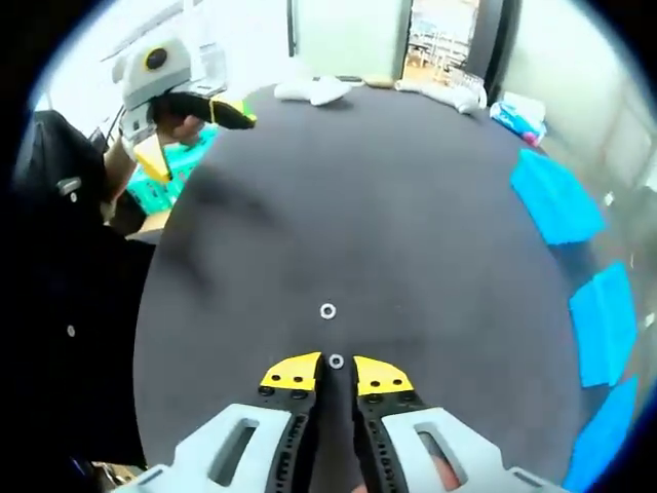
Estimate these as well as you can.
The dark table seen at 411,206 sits 18 cm from the camera.
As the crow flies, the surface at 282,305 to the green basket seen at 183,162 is 130 cm.
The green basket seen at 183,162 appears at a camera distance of 94 cm.
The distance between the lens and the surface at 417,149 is 24 cm.
